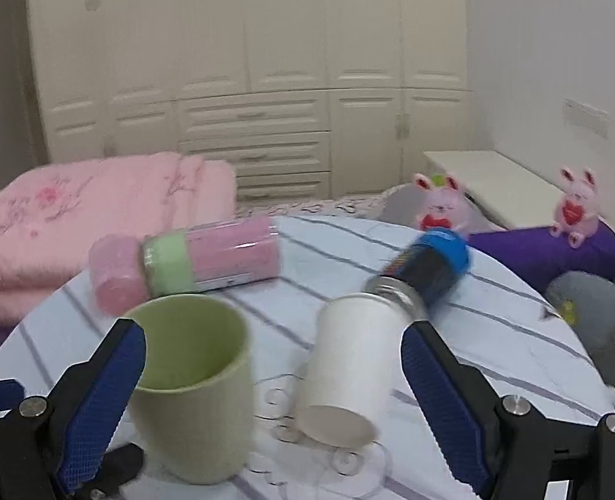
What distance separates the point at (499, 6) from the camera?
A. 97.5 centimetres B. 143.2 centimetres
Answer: B
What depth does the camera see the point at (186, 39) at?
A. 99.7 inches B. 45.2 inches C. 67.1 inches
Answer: C
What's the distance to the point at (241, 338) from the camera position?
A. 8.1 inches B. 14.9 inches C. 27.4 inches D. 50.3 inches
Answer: A
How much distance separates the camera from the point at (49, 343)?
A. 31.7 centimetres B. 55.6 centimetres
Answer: A
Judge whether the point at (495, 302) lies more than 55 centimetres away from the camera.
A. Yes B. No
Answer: B
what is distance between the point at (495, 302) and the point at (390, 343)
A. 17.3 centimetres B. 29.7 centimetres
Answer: A
